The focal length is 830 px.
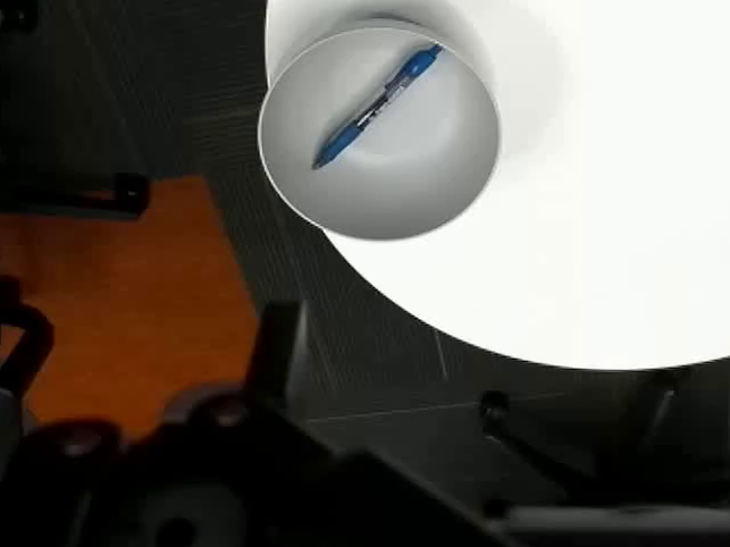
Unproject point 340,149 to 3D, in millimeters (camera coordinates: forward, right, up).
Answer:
(601, -18, 90)

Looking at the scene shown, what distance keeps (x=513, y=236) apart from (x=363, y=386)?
1.099m

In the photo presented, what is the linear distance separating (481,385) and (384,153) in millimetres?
1165

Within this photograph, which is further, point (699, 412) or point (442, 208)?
point (699, 412)

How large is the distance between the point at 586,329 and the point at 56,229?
1.131m

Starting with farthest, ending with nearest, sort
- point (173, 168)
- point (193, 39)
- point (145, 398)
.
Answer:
1. point (145, 398)
2. point (173, 168)
3. point (193, 39)

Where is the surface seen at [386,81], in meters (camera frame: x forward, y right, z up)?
(0.617, 0.016, 0.144)

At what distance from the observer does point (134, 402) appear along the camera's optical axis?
182.9cm

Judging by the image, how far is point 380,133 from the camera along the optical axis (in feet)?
2.116

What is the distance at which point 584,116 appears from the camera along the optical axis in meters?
0.638

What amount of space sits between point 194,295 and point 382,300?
0.369 meters

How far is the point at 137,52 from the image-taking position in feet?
4.480

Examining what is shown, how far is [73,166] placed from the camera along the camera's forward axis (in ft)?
4.891

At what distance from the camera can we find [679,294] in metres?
0.744

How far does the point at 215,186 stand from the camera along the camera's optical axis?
1.504 m

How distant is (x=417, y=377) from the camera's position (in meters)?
1.744

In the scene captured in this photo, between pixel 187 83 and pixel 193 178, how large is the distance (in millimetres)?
181

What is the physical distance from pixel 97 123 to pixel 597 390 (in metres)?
1.115

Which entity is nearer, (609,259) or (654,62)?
(654,62)

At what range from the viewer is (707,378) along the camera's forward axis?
65.48 inches

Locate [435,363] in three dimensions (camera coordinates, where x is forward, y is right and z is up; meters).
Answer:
(1.720, 0.145, -0.185)

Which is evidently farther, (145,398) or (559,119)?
(145,398)

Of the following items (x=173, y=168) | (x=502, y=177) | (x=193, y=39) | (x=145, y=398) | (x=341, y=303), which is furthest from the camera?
(x=145, y=398)
